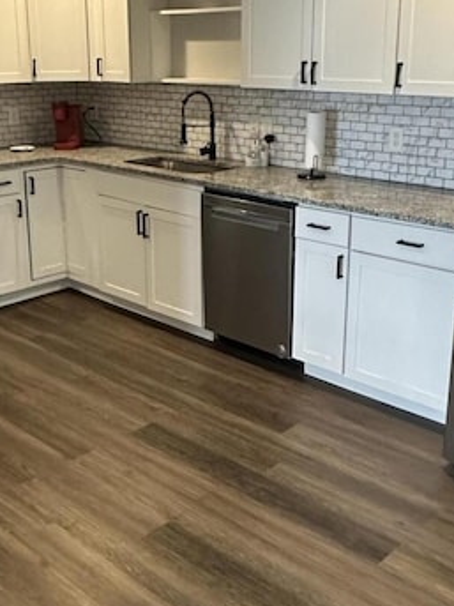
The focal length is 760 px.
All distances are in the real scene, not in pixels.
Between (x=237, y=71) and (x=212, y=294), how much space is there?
141 cm

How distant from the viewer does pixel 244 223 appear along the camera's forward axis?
3977 mm

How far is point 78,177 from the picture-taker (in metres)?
4.97

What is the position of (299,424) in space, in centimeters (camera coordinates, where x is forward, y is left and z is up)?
(356, -33, -55)

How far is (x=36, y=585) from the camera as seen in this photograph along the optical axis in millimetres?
2512

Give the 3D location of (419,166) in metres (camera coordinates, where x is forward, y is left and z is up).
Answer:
(3.91, -0.97, 0.70)

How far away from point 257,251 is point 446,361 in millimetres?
1109

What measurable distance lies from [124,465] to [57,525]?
458mm

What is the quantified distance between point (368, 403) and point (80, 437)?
54.7 inches

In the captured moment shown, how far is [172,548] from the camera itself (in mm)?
2701

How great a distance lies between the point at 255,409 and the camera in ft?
12.2

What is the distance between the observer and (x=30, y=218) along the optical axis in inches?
195

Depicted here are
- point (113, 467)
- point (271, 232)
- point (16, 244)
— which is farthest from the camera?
point (16, 244)

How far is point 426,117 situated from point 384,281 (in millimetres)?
934

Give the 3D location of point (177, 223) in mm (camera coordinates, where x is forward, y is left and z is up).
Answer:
(4342, 287, 460)

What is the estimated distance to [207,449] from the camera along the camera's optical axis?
11.0ft

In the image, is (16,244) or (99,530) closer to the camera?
(99,530)

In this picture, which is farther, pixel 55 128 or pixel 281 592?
pixel 55 128

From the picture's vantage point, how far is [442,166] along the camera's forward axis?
151 inches

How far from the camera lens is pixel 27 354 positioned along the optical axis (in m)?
4.29

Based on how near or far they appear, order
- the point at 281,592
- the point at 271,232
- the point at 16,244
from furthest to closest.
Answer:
1. the point at 16,244
2. the point at 271,232
3. the point at 281,592

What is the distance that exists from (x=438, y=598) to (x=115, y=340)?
99.2 inches
